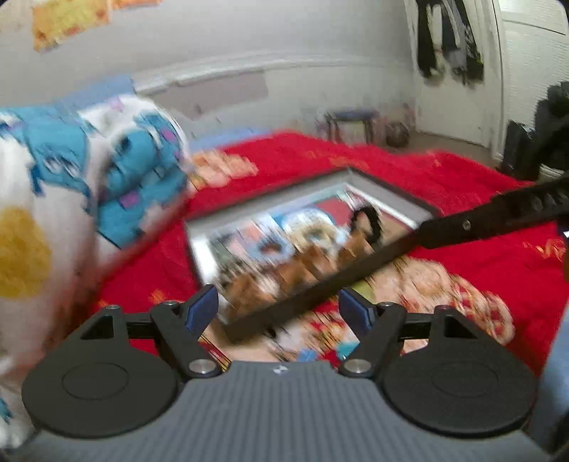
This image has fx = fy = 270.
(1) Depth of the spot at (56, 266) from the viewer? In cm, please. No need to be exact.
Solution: About 19 cm.
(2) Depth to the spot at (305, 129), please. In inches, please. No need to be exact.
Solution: About 65 in.
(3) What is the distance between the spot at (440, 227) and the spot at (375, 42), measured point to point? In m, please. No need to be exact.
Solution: About 2.43 m.
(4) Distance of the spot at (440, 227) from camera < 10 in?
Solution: Yes.
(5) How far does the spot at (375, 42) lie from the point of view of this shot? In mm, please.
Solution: About 1816 mm.
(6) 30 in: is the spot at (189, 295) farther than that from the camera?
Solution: No.
